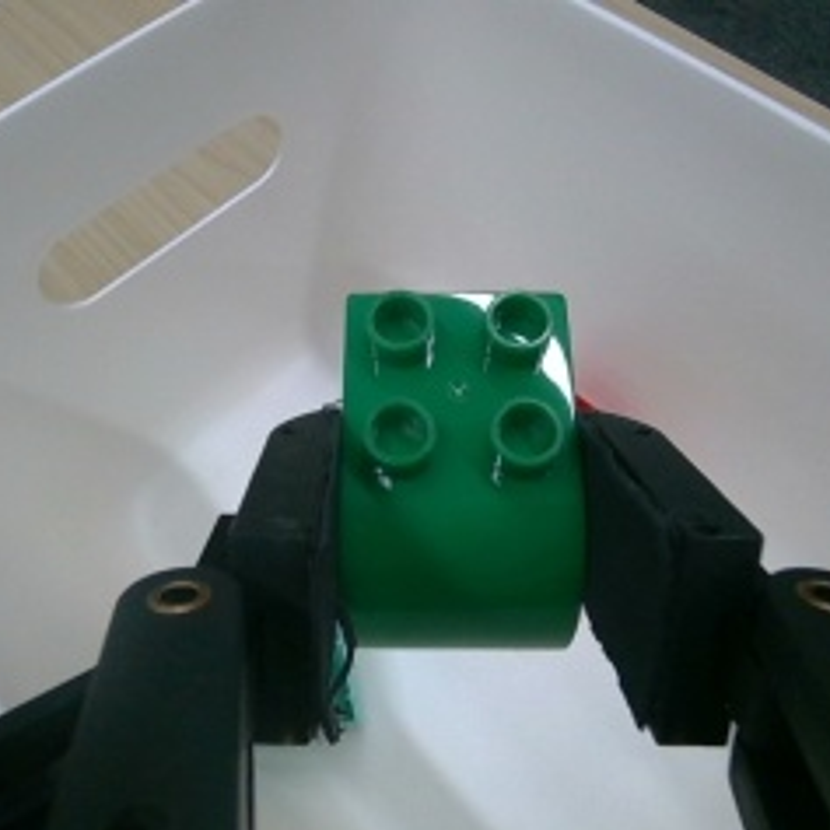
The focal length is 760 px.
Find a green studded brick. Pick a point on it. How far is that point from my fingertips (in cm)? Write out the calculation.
Where the fingertips would meet: at (450, 464), depth ≈ 11.2 cm
Green studded brick: at (457, 474), depth ≈ 9.7 cm
Ahead = object depth - fingertip depth = 9.7 - 11.2 = -1.5 cm
Right of the fingertips ≈ 0.0 cm
Down from the fingertips ≈ 0.0 cm
Distance = √(ahead² + right² + down²) = √((-1.5)² + 0.0² + 0.0²) = 1.5 cm
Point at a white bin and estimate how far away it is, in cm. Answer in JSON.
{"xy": [775, 316], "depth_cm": 19.3}
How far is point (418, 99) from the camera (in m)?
0.231
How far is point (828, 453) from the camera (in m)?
0.206
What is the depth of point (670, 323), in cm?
22.3
